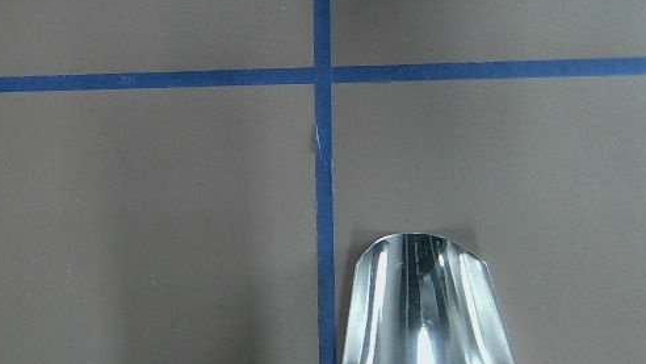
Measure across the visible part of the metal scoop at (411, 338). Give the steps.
Real span ≈ 8.9 cm
Edges: (344, 338), (507, 338)
Span in the image = 507 - 344 = 163 px
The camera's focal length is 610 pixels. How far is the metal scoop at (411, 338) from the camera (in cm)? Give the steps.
Depth = focal length × real span / span in the image = 610 × 8.9 / 163 = 33.3 cm
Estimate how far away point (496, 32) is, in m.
0.35
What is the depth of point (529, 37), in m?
0.35
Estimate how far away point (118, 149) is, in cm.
37.8
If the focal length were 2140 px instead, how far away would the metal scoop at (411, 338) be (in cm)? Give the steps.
Depth = focal length × real span / span in the image = 2140 × 8.9 / 163 = 116.8 cm
